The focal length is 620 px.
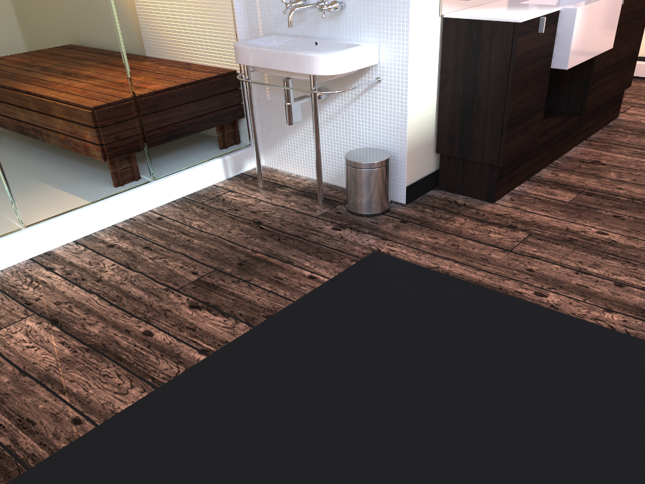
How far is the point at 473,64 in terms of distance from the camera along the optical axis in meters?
2.83

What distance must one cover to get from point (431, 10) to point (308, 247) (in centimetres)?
118

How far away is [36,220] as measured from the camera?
2771mm

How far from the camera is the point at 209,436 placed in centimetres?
68

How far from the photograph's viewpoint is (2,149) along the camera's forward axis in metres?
2.57

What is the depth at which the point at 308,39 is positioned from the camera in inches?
118

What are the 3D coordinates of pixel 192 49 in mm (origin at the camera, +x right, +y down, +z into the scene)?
(-644, -952, 3147)

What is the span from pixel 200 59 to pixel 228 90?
0.25m

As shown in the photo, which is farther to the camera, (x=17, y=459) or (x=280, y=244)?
(x=280, y=244)

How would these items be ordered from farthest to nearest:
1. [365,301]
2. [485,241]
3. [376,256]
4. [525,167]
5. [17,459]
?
1. [525,167]
2. [485,241]
3. [17,459]
4. [376,256]
5. [365,301]

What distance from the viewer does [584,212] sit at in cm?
293

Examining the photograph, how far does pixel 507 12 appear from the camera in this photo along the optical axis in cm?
280

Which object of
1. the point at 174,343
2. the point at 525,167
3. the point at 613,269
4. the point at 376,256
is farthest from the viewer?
the point at 525,167

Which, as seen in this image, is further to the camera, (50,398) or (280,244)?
(280,244)

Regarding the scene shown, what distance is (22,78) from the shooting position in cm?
256

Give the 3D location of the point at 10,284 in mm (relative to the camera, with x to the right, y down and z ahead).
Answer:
(-1282, 175, 2576)

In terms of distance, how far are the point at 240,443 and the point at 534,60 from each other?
8.67 feet

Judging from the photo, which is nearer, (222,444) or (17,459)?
(222,444)

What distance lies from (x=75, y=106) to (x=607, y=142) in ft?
9.88

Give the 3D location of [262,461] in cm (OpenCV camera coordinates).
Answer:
(-6, 23, 64)

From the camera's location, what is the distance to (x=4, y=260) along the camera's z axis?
2687mm

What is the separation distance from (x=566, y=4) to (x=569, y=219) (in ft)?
4.29

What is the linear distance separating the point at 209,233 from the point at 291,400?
88.9 inches
